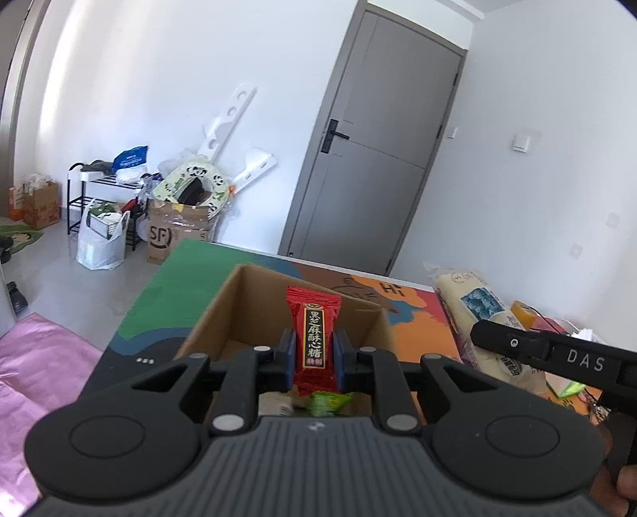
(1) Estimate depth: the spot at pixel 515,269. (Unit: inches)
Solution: About 42.1 in
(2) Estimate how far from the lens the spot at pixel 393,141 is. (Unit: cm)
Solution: About 181.9 cm
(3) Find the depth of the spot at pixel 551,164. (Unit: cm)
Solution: About 90.5 cm
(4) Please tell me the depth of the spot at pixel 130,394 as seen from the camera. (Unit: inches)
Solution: About 2.4 in
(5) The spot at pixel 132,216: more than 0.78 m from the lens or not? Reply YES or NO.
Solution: YES
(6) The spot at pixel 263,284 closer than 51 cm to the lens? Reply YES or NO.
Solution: YES
